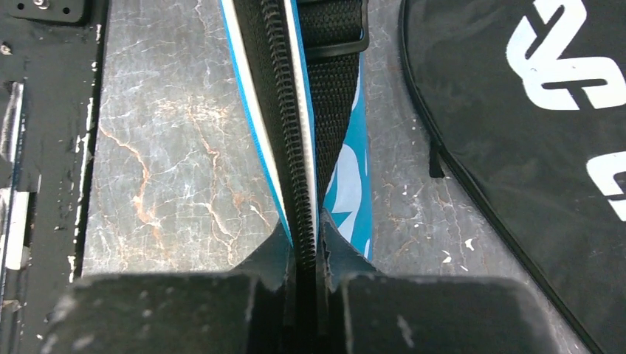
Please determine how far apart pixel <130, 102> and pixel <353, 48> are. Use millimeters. It comes to 267 mm.
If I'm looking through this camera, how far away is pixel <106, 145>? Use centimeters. 29.0 cm or so.
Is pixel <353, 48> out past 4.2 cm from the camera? Yep.
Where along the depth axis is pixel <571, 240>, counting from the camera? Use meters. Its depth is about 0.266 m.
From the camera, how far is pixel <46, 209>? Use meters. Its depth is about 0.286 m.
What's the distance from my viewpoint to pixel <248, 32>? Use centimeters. Estimated at 7.3 cm.
